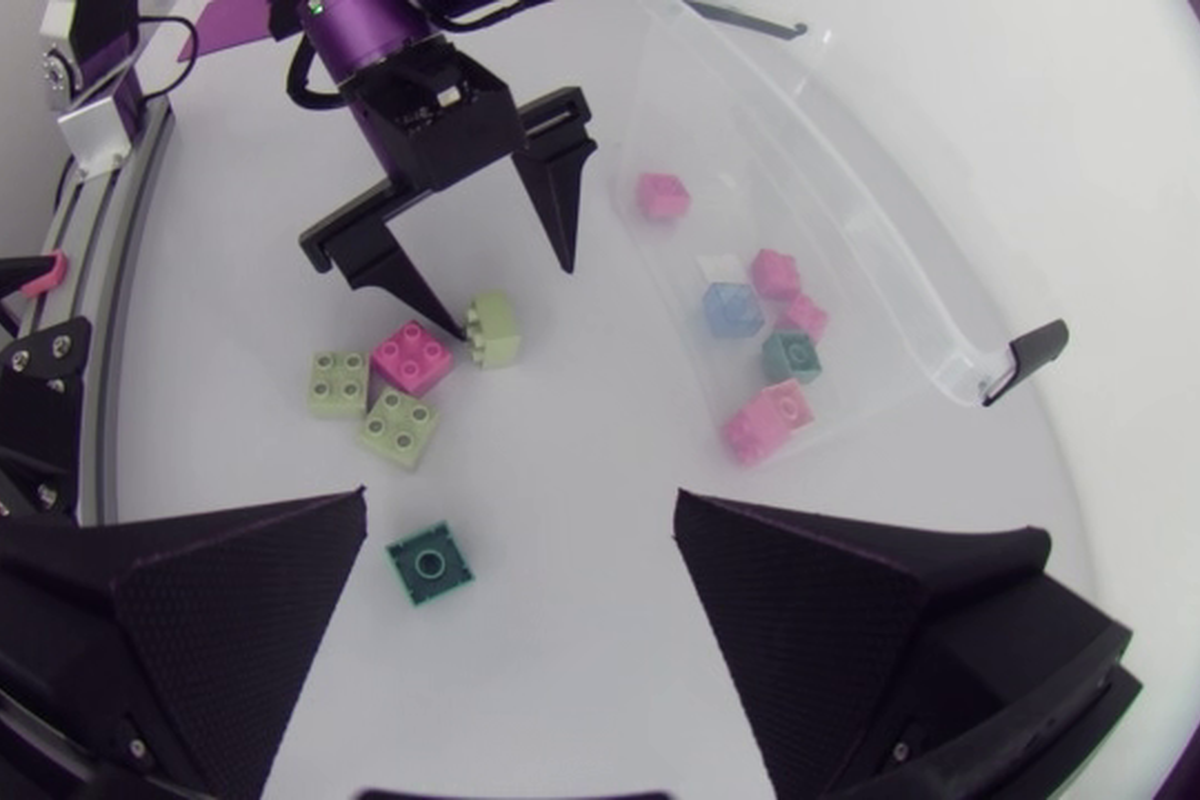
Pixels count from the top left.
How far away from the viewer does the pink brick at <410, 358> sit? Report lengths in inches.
Roughly 10.3 inches.

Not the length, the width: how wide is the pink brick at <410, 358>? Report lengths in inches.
Roughly 1.4 inches.

